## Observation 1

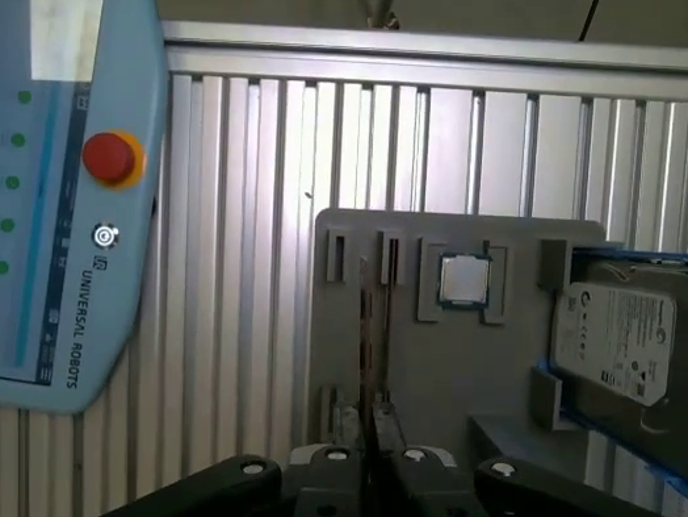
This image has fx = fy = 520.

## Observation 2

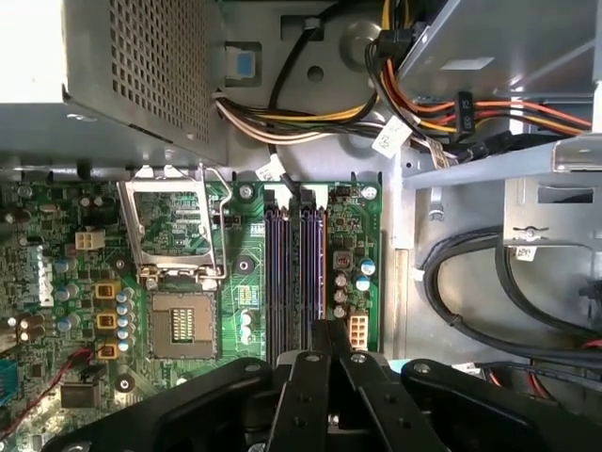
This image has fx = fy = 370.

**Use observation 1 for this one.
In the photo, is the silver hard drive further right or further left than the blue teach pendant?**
right

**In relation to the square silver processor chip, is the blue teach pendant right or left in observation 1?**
left

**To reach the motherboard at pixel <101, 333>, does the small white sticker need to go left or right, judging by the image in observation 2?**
left

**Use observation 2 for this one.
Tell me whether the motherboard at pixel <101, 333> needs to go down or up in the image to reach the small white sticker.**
up

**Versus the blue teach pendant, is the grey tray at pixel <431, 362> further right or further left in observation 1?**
right

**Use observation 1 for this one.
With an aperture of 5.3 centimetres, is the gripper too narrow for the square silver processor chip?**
no

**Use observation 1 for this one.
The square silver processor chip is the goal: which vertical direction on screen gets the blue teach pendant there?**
down

